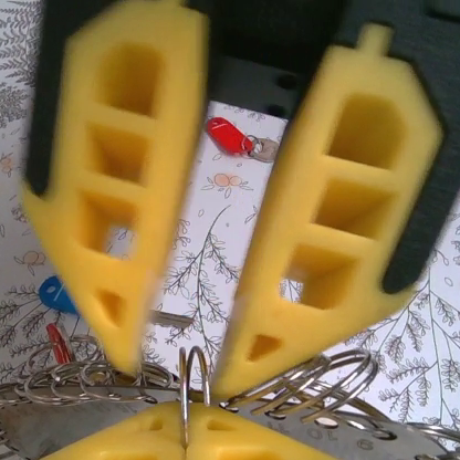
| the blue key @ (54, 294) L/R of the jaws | left |
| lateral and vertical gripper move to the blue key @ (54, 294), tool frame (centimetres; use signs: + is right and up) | -7, -5 |
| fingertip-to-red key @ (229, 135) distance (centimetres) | 27 |
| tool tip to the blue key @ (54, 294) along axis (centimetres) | 14 |
